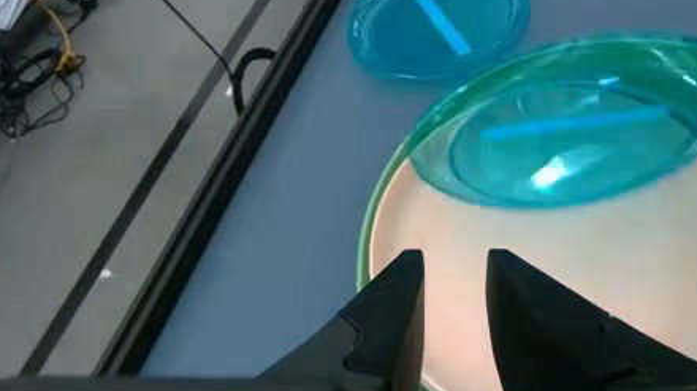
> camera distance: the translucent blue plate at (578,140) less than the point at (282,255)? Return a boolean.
True
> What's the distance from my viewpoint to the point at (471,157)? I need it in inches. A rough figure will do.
Around 12 inches.
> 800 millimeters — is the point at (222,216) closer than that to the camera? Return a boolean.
True
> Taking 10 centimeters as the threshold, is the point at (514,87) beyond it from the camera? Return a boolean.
True
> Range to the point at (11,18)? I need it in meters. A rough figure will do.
Around 2.54 meters.
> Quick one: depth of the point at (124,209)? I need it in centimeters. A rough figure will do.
Around 185 centimeters.
